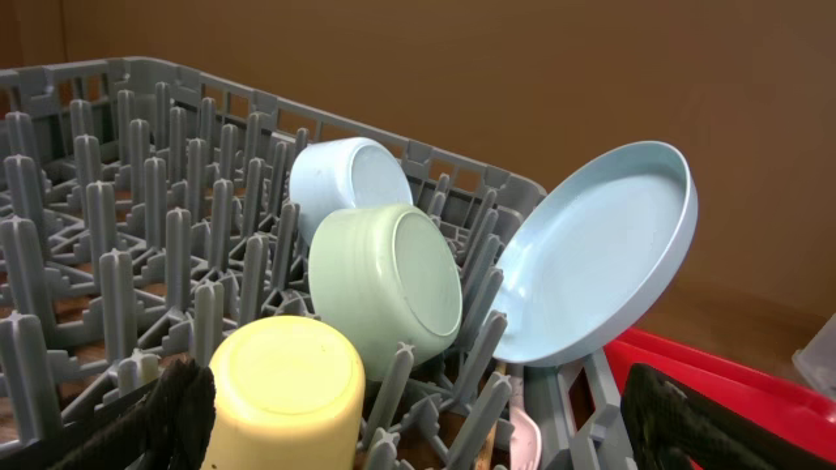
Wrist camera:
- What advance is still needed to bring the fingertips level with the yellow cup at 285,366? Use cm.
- Around 4.6 centimetres forward.
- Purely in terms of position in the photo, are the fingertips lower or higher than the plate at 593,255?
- The fingertips are lower in the photo.
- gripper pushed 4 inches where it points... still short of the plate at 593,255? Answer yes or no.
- Yes.
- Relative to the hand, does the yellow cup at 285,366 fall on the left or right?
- It's left for the yellow cup at 285,366.
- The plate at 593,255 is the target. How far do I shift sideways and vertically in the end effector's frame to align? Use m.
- Aligning the claw with the plate at 593,255 in the tool frame takes 0.128 metres to the right and 0.076 metres down.
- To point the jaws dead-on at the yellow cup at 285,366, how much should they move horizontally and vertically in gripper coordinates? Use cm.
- You'd move 4.8 centimetres to the left and 3.7 centimetres down.
